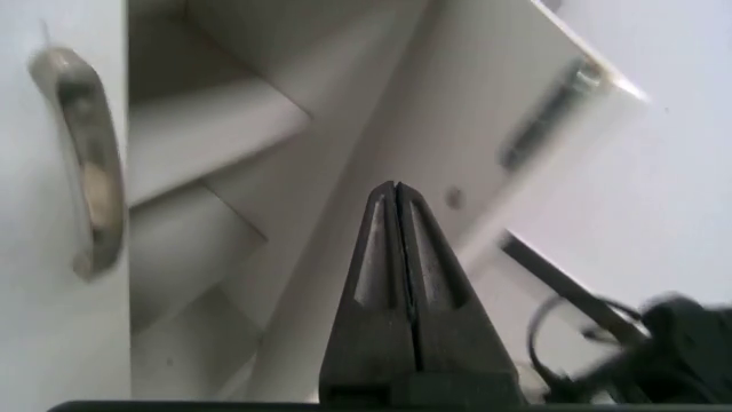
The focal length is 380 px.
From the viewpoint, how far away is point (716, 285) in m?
0.745

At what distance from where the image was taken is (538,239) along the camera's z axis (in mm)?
789

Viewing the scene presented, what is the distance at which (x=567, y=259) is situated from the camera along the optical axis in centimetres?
79.5
